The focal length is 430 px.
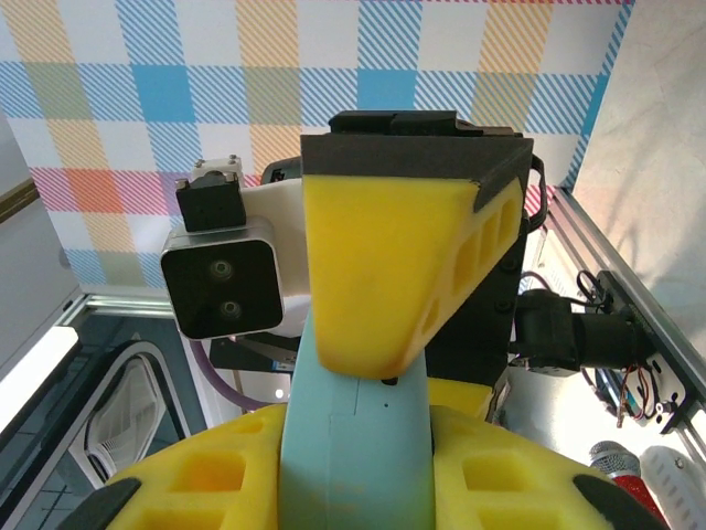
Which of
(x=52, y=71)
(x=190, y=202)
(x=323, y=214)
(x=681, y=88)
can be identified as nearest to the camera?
(x=323, y=214)

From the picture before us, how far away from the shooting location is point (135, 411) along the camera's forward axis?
131.39 inches

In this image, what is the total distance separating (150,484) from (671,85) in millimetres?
570

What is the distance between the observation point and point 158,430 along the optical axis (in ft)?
12.298

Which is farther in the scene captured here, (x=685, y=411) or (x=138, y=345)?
(x=138, y=345)

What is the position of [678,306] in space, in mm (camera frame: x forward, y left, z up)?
(418, -323, -39)

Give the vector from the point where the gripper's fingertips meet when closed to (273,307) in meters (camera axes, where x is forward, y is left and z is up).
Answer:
(0.074, 0.030, 0.019)

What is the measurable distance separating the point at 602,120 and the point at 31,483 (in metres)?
3.027

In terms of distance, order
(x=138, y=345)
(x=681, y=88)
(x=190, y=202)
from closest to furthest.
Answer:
(x=190, y=202) < (x=681, y=88) < (x=138, y=345)

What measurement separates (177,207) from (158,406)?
11.198 feet

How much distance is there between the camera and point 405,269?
0.220 feet

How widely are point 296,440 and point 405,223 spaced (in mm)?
41

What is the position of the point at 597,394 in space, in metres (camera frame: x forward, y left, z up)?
(0.549, -0.319, -0.163)

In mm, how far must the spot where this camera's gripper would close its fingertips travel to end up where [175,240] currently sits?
100

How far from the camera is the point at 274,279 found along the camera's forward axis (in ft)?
0.531

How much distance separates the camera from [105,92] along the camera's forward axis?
0.691 meters

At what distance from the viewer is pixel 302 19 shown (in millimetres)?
608

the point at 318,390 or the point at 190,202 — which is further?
the point at 190,202

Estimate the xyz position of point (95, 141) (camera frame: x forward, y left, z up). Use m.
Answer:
(0.741, 0.435, 0.215)

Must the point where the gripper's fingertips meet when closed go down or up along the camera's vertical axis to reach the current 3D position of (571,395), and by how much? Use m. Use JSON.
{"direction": "down", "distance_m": 0.154}

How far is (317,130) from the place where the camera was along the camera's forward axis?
2.286 ft

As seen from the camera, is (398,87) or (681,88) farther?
(398,87)

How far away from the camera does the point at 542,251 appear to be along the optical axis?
2.518ft

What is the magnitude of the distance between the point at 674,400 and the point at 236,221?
452 mm

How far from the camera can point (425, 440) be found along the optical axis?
74 millimetres

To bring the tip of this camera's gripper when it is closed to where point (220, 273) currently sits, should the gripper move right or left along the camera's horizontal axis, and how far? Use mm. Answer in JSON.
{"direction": "left", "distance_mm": 48}

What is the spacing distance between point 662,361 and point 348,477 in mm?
478
